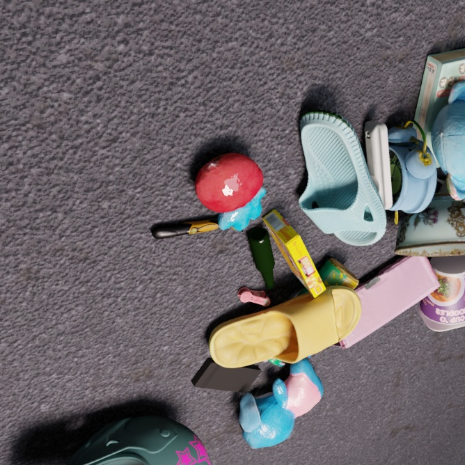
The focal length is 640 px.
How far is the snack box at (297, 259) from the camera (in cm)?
100.1
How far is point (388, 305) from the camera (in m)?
1.204
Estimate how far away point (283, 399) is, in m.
1.196
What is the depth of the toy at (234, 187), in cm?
86.4
